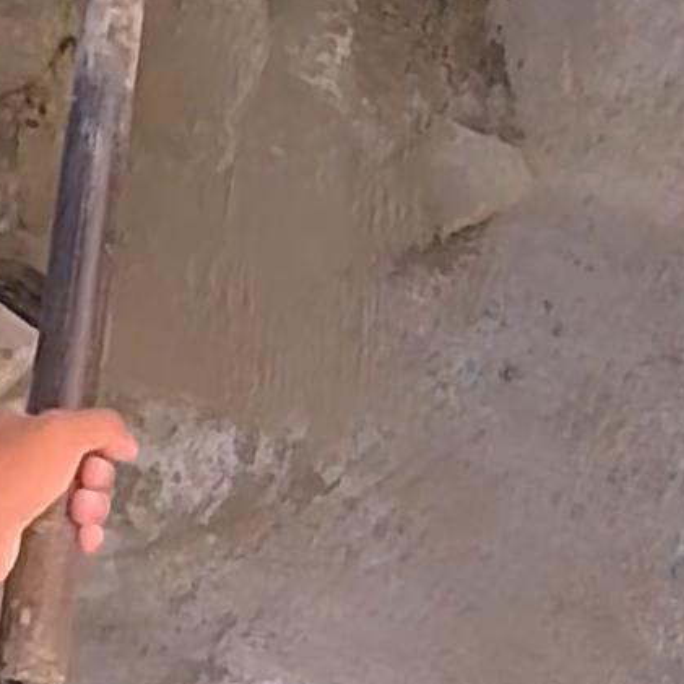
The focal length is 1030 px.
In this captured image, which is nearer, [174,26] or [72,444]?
[72,444]

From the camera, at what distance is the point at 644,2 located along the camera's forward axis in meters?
1.123

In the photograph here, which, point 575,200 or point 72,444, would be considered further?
point 575,200

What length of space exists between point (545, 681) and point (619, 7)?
724 millimetres

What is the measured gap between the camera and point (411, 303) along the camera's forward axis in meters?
1.080

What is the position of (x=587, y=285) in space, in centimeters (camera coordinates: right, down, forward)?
(26.4, -5.9, 110.3)

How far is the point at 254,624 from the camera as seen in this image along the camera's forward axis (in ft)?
3.451

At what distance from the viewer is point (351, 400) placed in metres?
1.068

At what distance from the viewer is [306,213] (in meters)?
1.080

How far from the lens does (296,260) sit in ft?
3.527

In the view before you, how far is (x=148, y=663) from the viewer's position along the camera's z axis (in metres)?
1.041

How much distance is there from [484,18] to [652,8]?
0.180 metres

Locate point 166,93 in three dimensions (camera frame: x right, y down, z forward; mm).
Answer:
(-173, -244, 1066)

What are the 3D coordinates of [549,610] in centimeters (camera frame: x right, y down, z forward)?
(22.7, 29.2, 108.5)

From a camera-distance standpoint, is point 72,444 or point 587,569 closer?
point 72,444

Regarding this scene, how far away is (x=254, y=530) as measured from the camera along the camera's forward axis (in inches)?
41.63

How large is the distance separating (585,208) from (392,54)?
0.258 meters

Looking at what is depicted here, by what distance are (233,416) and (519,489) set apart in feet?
1.030

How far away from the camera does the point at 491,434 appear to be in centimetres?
108.2

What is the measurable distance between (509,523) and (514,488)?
0.039m

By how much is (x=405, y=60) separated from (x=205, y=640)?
0.634 metres
